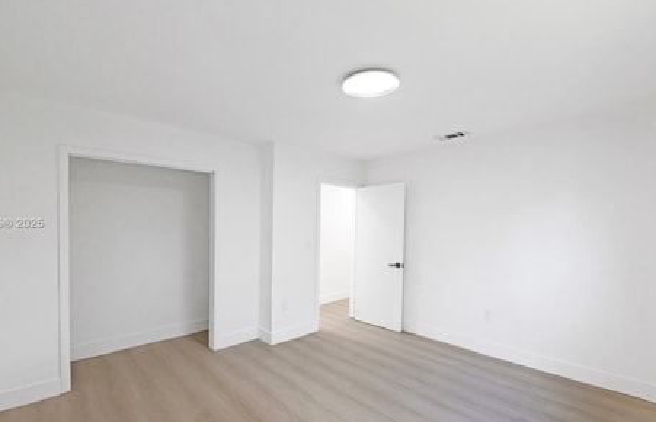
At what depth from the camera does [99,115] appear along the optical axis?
2.91m

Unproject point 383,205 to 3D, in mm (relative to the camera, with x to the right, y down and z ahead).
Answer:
(795, -58, 4671)

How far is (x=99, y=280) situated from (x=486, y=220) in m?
4.48

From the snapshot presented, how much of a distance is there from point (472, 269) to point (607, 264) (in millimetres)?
1233

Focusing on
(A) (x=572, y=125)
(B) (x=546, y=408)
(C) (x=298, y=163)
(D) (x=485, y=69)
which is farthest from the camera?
(C) (x=298, y=163)

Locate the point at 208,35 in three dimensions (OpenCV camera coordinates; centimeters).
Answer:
(-65, -94, 176)

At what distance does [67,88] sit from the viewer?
2442 mm

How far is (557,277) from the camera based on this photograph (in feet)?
10.4

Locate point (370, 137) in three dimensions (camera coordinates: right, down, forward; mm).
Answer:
(481, -838, 3750)

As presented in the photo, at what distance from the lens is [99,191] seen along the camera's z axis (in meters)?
3.58

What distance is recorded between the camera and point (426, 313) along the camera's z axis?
13.8ft

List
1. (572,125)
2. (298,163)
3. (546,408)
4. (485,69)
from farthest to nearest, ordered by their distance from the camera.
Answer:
(298,163) > (572,125) > (546,408) > (485,69)

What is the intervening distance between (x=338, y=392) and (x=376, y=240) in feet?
7.84

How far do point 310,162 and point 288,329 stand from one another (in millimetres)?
2209

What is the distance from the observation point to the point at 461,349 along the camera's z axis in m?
3.75

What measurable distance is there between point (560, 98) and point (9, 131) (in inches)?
172

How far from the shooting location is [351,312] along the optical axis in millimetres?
5034

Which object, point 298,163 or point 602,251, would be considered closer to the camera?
point 602,251

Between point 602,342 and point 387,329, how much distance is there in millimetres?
2341

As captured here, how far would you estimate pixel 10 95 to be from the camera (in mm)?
2519

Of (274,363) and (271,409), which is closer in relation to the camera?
(271,409)

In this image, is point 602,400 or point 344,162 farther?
point 344,162

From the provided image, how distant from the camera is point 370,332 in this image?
4354 millimetres
